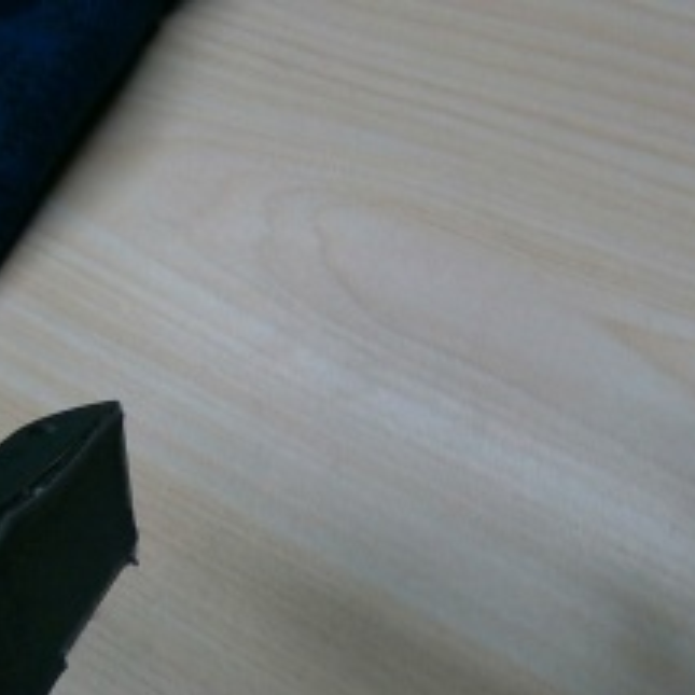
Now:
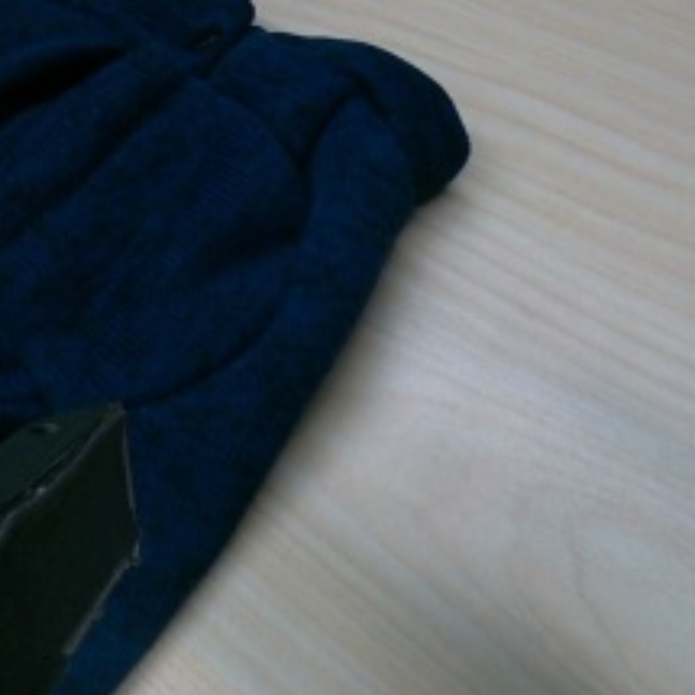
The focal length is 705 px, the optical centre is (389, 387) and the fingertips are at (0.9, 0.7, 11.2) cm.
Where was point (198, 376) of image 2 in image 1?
out of view
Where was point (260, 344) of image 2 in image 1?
[3, 73]
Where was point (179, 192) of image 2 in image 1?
out of view
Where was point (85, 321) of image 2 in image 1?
out of view
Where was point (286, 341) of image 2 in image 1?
[26, 67]
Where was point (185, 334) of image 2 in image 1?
out of view
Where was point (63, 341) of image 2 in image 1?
out of view
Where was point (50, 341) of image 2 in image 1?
out of view
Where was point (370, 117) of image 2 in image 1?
out of view
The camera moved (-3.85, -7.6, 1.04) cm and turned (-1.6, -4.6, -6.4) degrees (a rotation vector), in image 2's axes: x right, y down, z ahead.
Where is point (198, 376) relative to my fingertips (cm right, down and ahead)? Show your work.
Same point in image 1: out of view, so can't triangulate
Estimated depth: about 15.5 cm
Right of the camera = (x - centre x) * depth / focal length = (198 - 389) * 15.5 / 705 = -4.2 cm
Down from the camera = (y - centre y) * depth / focal length = (376 - 387) * 15.5 / 705 = -0.2 cm
From the fingertips = (right, down, depth) - fingertips = (-4.2, -0.2, 15.5) - (0.9, 0.7, 11.2) = (-5.1, -0.9, 4.3) cm
Would the fingertips close on that exact spot? no
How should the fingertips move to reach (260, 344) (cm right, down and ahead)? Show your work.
Same point in image 1: (3, 73)
Lens distortion: small
Without the rotation = (3, 73) rotated by (1.6, 4.6, 6.4) degrees = (106, 24)
Parallax in y = 24 - 344 = -320 px
Pixels from centre = 24 - 387 = -363 px
Depth = (focal length * move down - pixels from centre * move ahead) / parallax = (705 * (-7.6) - (-363) * 1.04) / (-320) = (-5358 - (-377.52)) / (-320) = -4980.48 / (-320) = 15.6 cm
Right of the camera = (x - centre x) * depth / focal length = (260 - 389) * 15.6 / 705 = -2.9 cm
Down from the camera = (y - centre y) * depth / focal length = (344 - 387) * 15.6 / 705 = -1.0 cm
From the fingertips = (right, down, depth) - fingertips = (-2.9, -1.0, 15.6) - (0.9, 0.7, 11.2) = (-3.8, -1.7, 4.4) cm
Would the fingertips close on that exact spot? no
